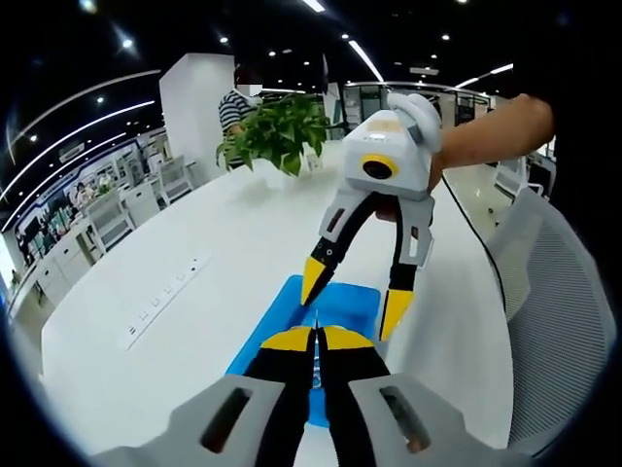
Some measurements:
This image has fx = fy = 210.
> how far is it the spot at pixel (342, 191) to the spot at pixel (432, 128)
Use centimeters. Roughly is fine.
11 cm
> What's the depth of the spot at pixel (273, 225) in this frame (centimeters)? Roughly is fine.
51 cm
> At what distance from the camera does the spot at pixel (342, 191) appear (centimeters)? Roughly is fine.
20 cm
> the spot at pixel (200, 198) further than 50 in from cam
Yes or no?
no
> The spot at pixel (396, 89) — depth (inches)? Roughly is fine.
183 in
